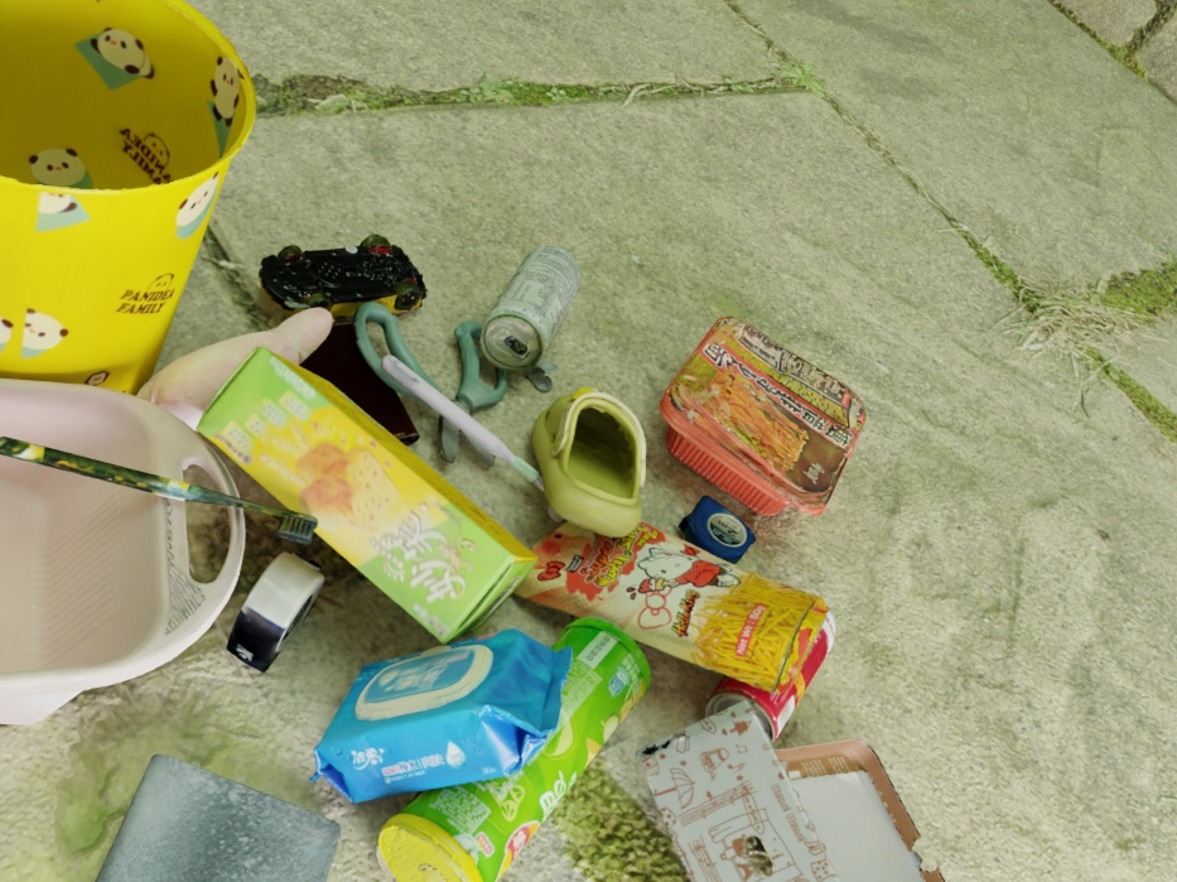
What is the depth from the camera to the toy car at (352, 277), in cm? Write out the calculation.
Edge pixels: (263, 290), (418, 270)
Actual span across the line of sight ≈ 13.2 cm
Span in the image = √((418 − 263)² + (290 − 270)²) = 156 px
Focal length ≈ 1160 px
Distance from the camera = focal length × actual span ÷ span in the image = 1160 × 13.2 ÷ 156 = 98.2 cm
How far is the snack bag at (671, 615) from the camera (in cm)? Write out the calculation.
Edge pixels: (539, 541), (809, 648)
Actual span across the line of sight ≈ 21.0 cm
Span in the image = √((809 − 539)² + (648 − 541)²) = 290 px
Distance from the camera = focal length × actual span ÷ span in the image = 1160 × 21.0 ÷ 290 = 84.0 cm
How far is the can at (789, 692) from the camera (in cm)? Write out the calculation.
Edge pixels: (829, 614), (763, 726)
Actual span across the line of sight ≈ 9.7 cm
Span in the image = √((829 − 763)² + (726 − 614)²) = 130 px
Distance from the camera = focal length × actual span ÷ span in the image = 1160 × 9.7 ÷ 130 = 86.6 cm
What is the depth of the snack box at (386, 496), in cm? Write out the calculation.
Edge pixels: (231, 377), (498, 607)
Actual span across the line of sight ≈ 23.2 cm
Span in the image = √((498 − 231)² + (607 − 377)²) = 352 px
Distance from the camera = focal length × actual span ÷ span in the image = 1160 × 23.2 ÷ 352 = 76.5 cm
